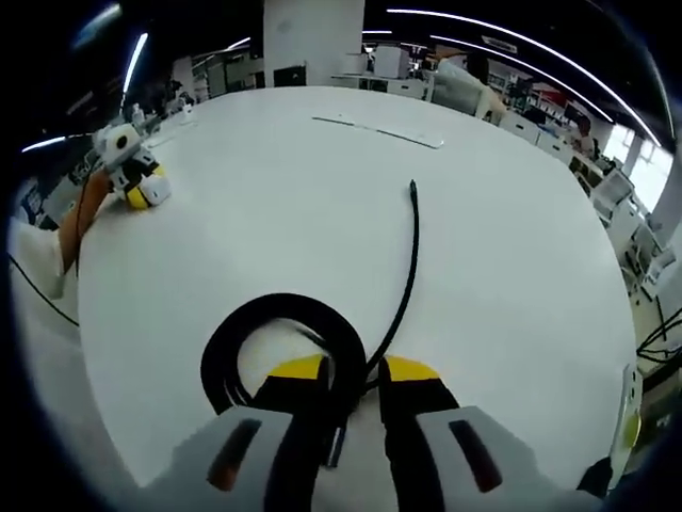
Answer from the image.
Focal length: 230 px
For this image, is the camera closer to the surface at column 432, row 206 or not, when compared with the surface at column 438, row 241?
A: No
B: Yes
A: No
Does the surface at column 494, row 160 appear closer to the camera than the surface at column 409, row 197 in this picture?
A: Yes
B: No
B: No
Quick one: depth of the surface at column 255, row 94?
A: 222.6 cm
B: 145.2 cm
C: 94.7 cm
C: 94.7 cm
What is the Euclidean distance between the surface at column 307, row 132 and the surface at column 255, row 94?
A: 102.4 cm
B: 167.3 cm
A: 102.4 cm
How far from the camera would you say the surface at column 307, row 132 is?
A: 68.6 cm
B: 37.7 cm
C: 124.8 cm
B: 37.7 cm
Checking: how far is the surface at column 264, row 86 from my camera right now?
A: 389.7 cm
B: 255.8 cm
B: 255.8 cm
